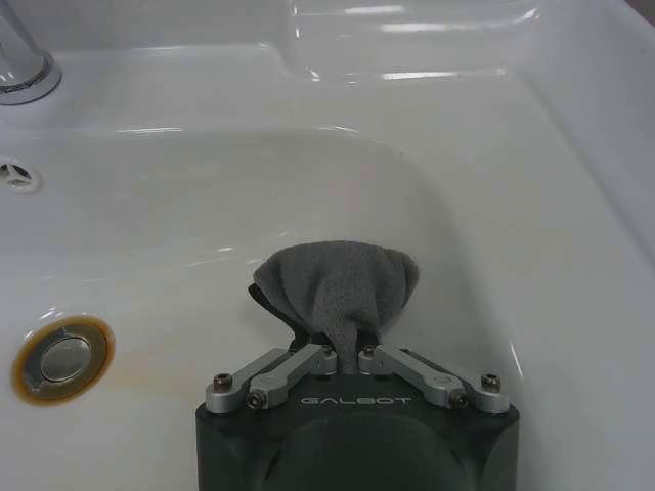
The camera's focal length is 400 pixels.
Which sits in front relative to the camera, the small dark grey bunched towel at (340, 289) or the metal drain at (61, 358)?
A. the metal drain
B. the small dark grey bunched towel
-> B
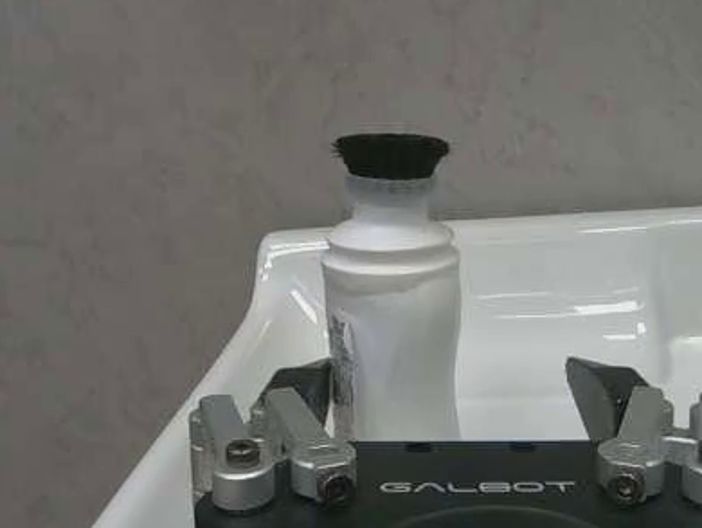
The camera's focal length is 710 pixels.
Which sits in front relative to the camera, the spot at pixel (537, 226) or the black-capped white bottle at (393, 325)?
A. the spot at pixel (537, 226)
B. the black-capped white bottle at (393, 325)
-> B
